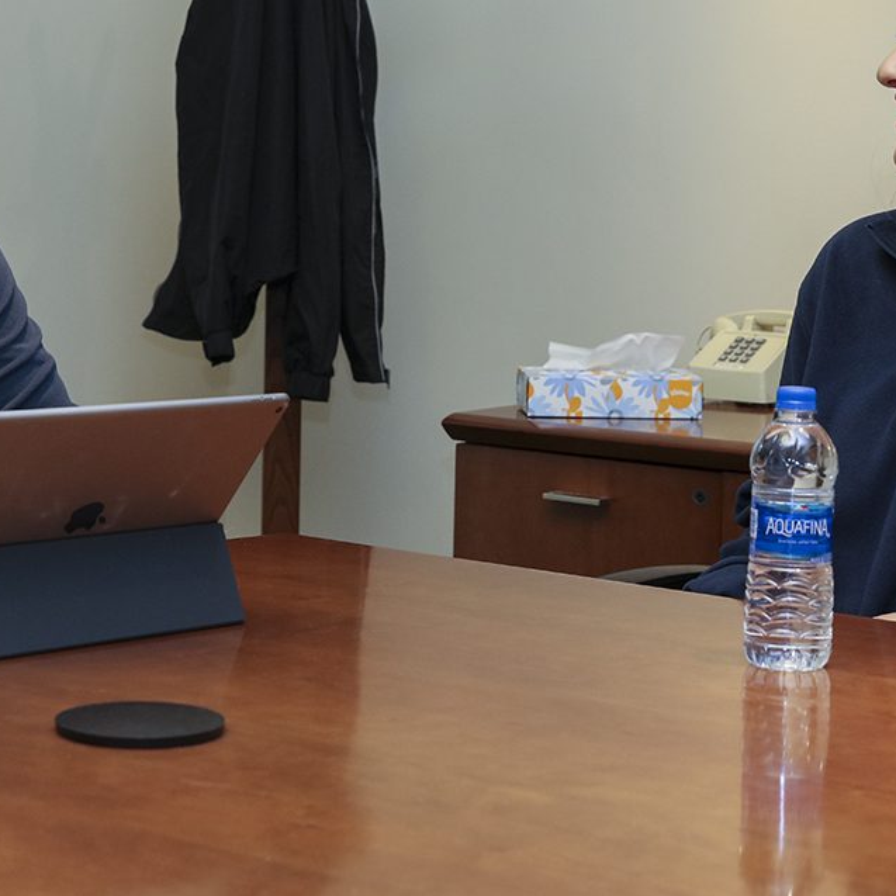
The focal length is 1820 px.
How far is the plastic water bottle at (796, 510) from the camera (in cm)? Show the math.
Opposite edges: (796, 386), (787, 670)
Actual span parallel to the image plane ≈ 22.0 cm
Apparent span = sqrt((796 - 787)^2 + (670 - 386)^2) = 284 px
Distance = focal length * actual span / apparent span = 1820 * 22.0 / 284 = 141.0 cm
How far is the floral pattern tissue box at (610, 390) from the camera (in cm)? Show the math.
Opposite edges: (517, 392), (702, 396)
Actual span parallel to the image plane ≈ 30.8 cm
Apparent span = sqrt((702 - 517)^2 + (396 - 392)^2) = 185 px
Distance = focal length * actual span / apparent span = 1820 * 30.8 / 185 = 303.0 cm
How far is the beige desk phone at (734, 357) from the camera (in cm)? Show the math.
Opposite edges: (688, 364), (782, 364)
Actual span parallel to the image plane ≈ 16.9 cm
Apparent span = 782 - 688 = 94 px
Distance = focal length * actual span / apparent span = 1820 * 16.9 / 94 = 327.2 cm
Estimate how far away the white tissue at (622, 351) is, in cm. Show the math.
Opposite edges: (548, 351), (679, 351)
Actual span parallel to the image plane ≈ 23.0 cm
Apparent span = 679 - 548 = 131 px
Distance = focal length * actual span / apparent span = 1820 * 23.0 / 131 = 319.5 cm
